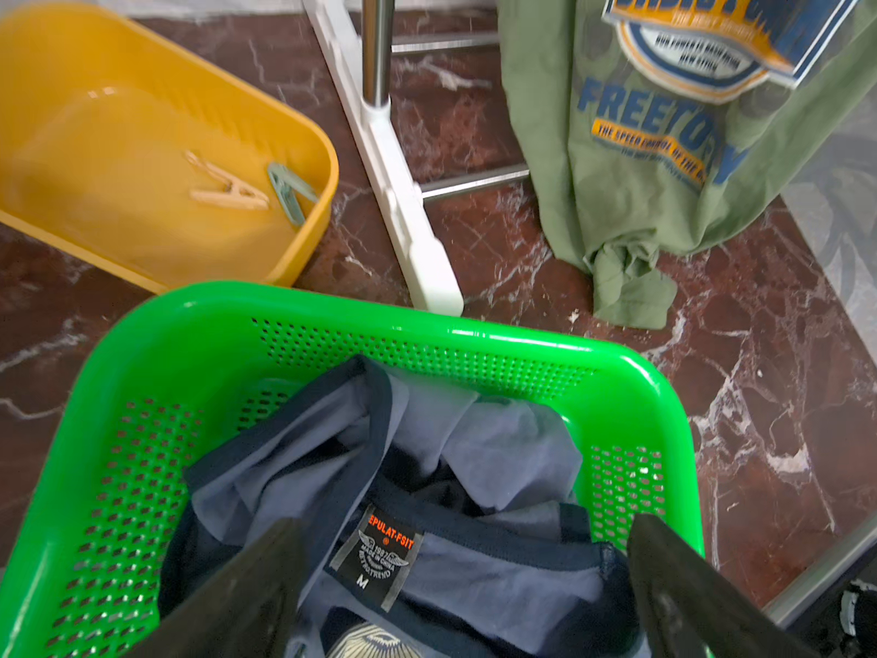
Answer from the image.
the pale clothespin at 240,195 z distance from camera (cm): 31.2
the yellow tub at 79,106 z distance from camera (cm): 30.5
the green basket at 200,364 z distance from camera (cm): 24.1
hand-cam up/down offset from the tool axis to the yellow tub (cm; positive means down): -10.3
Up/down (gripper camera) from the gripper's centerline to the pale clothespin at 240,195: up
